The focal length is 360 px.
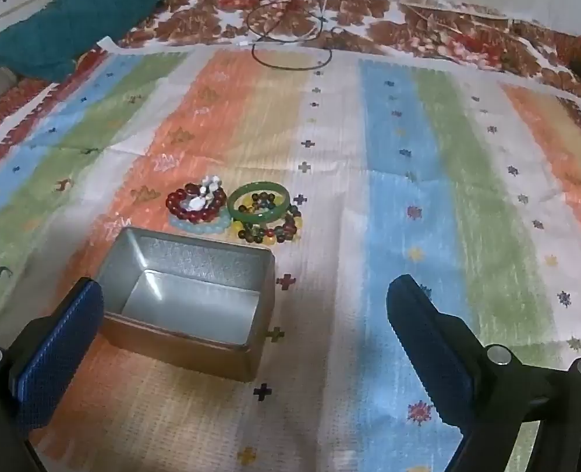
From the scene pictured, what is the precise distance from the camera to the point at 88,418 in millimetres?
232

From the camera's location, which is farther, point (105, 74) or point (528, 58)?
point (528, 58)

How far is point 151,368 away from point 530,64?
1036 mm

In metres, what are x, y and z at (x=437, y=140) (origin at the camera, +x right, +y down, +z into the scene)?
(0.229, -0.139, 0.505)

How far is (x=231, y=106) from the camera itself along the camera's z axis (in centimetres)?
55.7

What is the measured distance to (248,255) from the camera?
0.293 meters

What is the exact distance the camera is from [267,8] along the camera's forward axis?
0.850 metres

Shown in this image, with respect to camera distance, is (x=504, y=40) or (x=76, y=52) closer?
(x=76, y=52)

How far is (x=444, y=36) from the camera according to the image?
0.770m

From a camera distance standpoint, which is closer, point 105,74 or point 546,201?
point 546,201

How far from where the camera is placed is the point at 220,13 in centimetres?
83.9

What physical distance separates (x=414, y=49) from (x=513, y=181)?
0.473 m

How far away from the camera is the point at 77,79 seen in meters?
0.637

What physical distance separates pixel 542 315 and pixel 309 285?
258mm

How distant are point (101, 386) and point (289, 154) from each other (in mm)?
362

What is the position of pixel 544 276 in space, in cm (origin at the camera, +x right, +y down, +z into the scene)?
(29.8, 5.9, 34.2)

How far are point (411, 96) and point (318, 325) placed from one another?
0.477m

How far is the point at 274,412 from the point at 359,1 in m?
1.003

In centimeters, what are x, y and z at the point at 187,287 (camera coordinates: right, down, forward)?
(-9.7, 5.0, 33.0)

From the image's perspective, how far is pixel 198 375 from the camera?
0.908ft

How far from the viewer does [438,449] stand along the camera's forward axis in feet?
0.766

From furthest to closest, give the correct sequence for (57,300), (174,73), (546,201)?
(174,73) > (546,201) > (57,300)

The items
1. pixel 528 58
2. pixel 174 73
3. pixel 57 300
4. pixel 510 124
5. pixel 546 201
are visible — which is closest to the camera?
pixel 57 300
